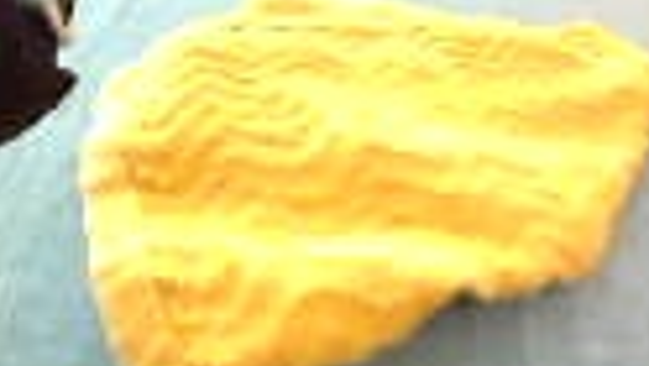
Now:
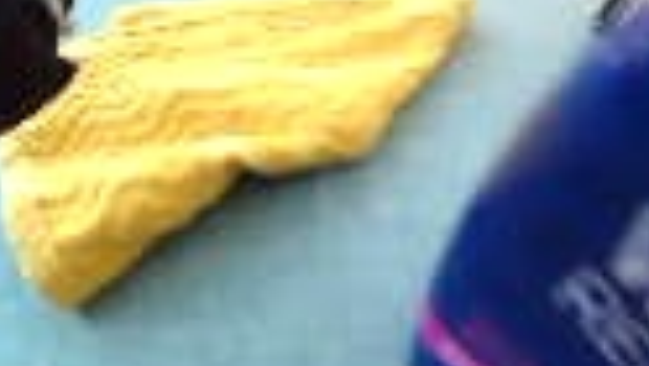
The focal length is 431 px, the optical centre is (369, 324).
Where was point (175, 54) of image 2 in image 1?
[345, 75]
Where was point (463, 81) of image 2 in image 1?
out of view
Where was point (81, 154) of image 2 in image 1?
[217, 207]
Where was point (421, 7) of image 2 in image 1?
[623, 77]
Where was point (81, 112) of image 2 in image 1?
[220, 136]
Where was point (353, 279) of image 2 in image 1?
out of view
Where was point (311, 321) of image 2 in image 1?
out of view
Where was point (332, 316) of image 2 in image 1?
out of view
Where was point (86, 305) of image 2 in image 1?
out of view
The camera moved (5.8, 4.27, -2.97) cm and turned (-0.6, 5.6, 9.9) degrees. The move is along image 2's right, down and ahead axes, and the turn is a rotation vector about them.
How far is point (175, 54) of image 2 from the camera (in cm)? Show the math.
Same point in image 1: (345, 75)
Lens distortion: too large to triangulate
Estimated depth ≈ 17.5 cm
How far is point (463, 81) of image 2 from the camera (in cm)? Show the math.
Same point in image 1: out of view, so can't triangulate
Estimated depth ≈ 21.1 cm
